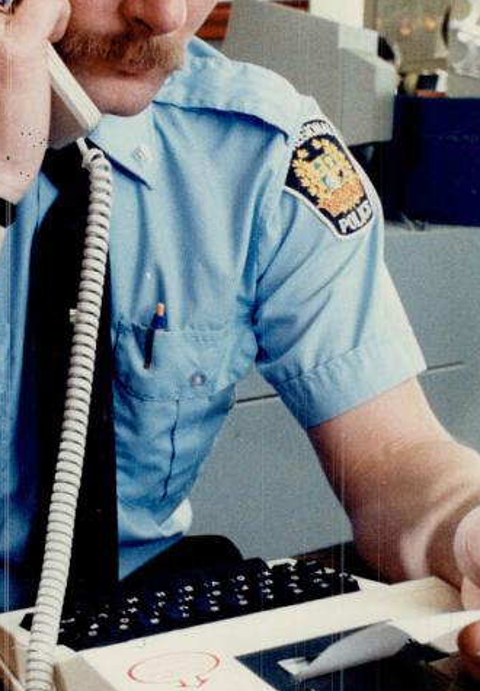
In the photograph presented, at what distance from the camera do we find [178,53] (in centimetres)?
93

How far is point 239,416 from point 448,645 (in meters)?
1.29

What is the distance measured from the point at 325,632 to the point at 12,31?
43 cm

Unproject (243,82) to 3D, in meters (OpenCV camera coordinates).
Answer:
(0.00, -0.27, 1.08)

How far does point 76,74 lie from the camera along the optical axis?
81 cm

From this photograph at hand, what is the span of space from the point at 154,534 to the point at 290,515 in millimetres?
1045

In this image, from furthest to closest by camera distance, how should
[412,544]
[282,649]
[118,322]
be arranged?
1. [118,322]
2. [412,544]
3. [282,649]

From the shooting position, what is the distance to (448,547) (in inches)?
30.9

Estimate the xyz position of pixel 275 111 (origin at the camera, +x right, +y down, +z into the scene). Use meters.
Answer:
(0.04, -0.24, 1.07)

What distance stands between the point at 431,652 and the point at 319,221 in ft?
1.78

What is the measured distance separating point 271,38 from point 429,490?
161 centimetres

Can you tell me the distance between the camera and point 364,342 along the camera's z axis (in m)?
1.05

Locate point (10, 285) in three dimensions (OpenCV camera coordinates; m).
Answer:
(-0.20, -0.05, 0.89)

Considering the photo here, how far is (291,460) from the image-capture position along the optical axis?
2027 mm

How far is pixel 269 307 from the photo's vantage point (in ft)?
3.56

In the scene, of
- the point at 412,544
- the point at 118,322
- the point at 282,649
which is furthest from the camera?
the point at 118,322

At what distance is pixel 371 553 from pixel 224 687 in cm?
36

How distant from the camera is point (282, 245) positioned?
107 cm

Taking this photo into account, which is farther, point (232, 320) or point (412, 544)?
point (232, 320)

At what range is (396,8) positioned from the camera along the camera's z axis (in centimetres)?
285

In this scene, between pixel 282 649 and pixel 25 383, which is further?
pixel 25 383

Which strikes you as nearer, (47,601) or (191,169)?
(47,601)

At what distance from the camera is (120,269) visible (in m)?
1.01
